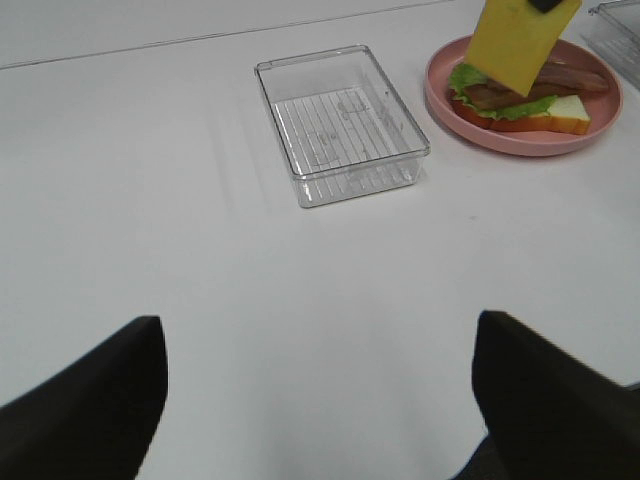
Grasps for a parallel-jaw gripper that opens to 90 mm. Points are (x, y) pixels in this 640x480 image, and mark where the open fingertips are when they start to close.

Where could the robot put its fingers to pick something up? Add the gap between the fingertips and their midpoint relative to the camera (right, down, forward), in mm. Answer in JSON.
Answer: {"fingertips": [[262, 128], [282, 125]], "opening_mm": 21, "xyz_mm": [-49, -97, 529]}

